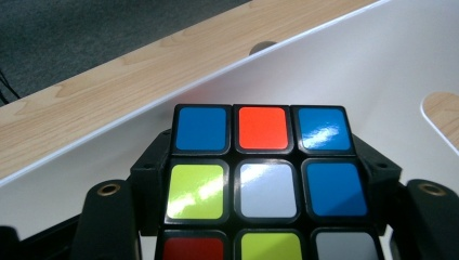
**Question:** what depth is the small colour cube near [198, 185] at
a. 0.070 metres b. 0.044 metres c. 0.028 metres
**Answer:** a

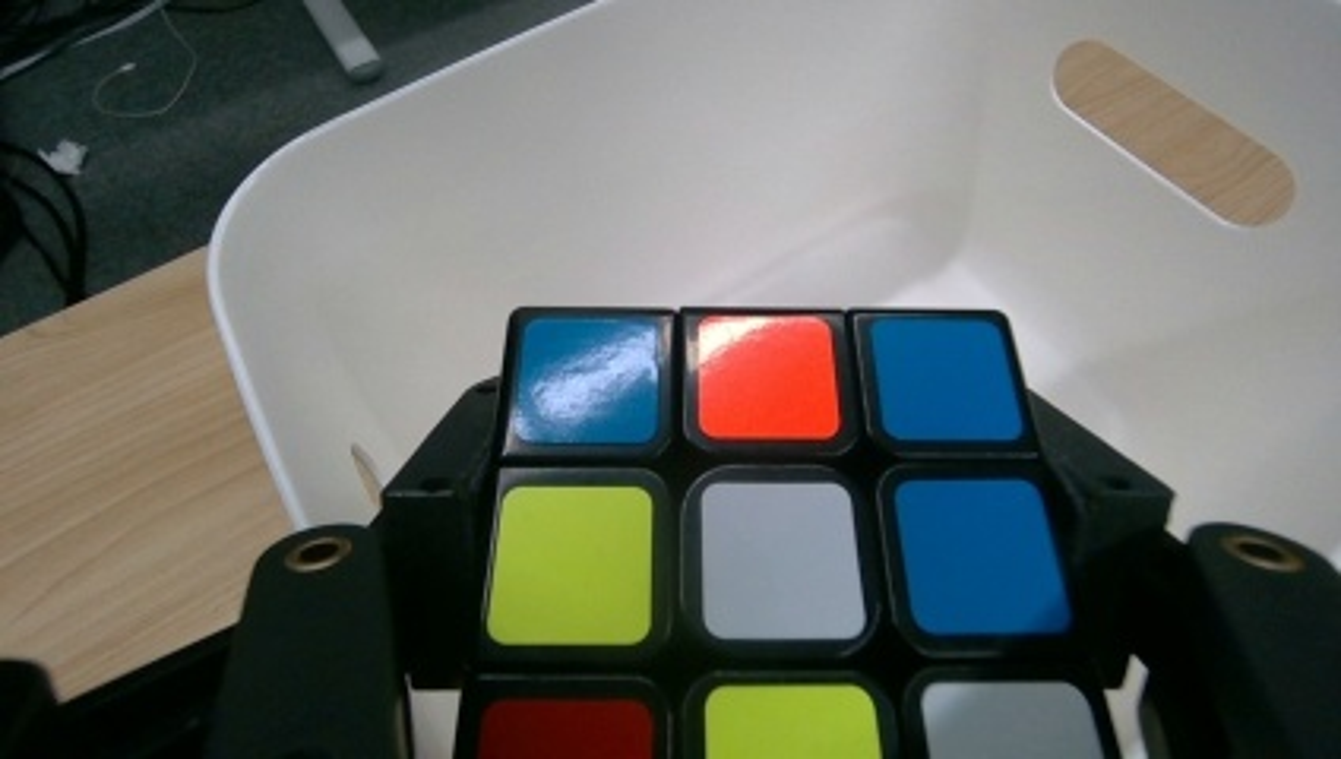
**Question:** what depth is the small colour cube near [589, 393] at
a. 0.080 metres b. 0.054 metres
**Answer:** a

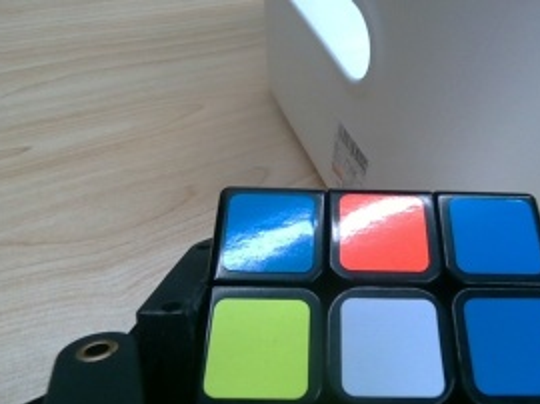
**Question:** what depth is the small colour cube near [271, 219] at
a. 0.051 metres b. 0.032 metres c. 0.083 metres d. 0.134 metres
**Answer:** c

